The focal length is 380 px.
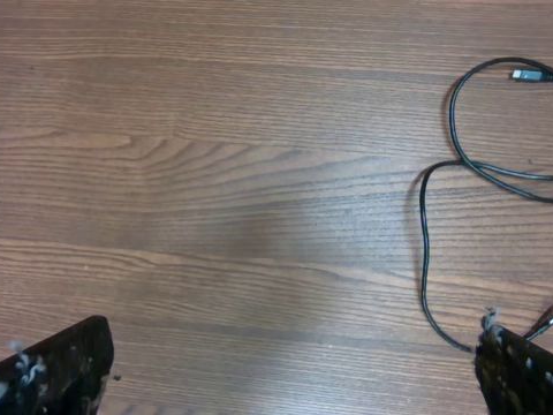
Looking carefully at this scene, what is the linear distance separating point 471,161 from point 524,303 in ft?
0.52

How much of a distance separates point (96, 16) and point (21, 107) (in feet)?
0.43

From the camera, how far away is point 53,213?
0.42 m

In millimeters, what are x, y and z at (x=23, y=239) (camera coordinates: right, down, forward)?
(-276, 35, 424)

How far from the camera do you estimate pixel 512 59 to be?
0.38 m

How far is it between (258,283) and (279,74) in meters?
0.23

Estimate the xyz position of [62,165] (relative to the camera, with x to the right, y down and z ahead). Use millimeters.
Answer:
(-234, -46, 425)

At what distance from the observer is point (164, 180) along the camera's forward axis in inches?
16.31

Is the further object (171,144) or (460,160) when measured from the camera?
(171,144)

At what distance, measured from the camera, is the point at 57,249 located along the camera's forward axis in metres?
0.42

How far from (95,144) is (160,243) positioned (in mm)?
132

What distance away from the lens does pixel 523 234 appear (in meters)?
0.38

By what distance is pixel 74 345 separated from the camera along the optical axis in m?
0.08

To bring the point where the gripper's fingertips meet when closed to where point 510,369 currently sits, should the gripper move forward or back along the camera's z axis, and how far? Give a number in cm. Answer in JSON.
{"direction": "back", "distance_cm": 1.7}

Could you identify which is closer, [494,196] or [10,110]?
[494,196]

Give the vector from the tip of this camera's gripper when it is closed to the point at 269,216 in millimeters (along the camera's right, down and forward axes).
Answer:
(-13, -25, 307)

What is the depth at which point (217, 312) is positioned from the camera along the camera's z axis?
0.40 m

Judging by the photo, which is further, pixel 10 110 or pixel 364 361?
pixel 10 110

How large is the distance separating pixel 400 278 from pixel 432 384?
0.12 metres

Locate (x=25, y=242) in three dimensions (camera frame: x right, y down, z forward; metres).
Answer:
(-0.273, 0.038, 0.424)

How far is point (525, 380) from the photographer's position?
73mm

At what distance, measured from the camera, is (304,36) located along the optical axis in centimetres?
40.9

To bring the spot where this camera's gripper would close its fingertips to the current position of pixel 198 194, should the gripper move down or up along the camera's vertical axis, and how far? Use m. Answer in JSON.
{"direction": "up", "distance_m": 0.048}

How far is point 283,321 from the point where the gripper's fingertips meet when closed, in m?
0.31

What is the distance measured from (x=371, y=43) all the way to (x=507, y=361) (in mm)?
390
